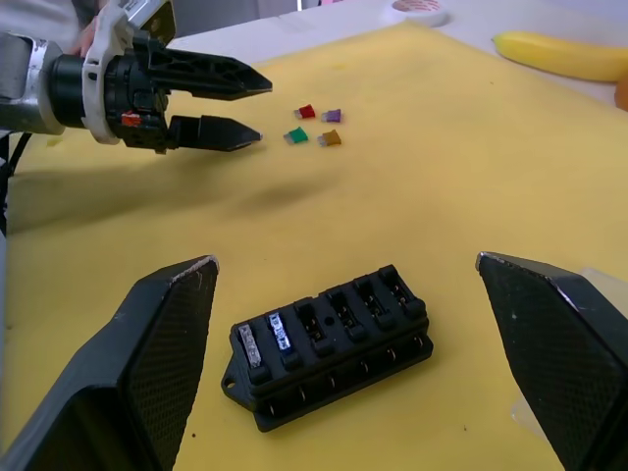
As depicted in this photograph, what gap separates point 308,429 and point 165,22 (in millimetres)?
303

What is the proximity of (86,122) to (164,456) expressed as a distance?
10.58 inches

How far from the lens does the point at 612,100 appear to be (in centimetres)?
42.8

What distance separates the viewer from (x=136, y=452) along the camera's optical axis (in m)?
0.062

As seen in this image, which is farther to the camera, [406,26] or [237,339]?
[406,26]

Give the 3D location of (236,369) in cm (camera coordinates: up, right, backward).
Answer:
(-6.7, -3.7, -18.8)

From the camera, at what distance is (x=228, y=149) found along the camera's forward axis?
334 millimetres

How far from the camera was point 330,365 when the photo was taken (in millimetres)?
174

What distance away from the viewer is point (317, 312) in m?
0.190

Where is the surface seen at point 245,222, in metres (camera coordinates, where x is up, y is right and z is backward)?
(0.007, -0.048, -0.279)

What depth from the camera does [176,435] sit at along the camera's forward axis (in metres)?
0.073

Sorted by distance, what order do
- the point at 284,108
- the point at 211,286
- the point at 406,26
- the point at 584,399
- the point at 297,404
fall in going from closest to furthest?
1. the point at 584,399
2. the point at 211,286
3. the point at 297,404
4. the point at 284,108
5. the point at 406,26

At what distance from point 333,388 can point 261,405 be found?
0.109ft

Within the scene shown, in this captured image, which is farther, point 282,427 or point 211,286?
point 282,427

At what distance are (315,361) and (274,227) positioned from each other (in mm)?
123

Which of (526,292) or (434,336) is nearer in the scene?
(526,292)

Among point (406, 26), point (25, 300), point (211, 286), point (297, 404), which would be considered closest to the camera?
point (211, 286)

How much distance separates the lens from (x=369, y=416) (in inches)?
7.25

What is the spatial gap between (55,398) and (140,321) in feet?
0.051

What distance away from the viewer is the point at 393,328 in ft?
0.597

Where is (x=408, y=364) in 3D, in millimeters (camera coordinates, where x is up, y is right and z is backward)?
(-66, 47, -191)

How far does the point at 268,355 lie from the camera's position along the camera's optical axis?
0.174 m

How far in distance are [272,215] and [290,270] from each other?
0.176ft
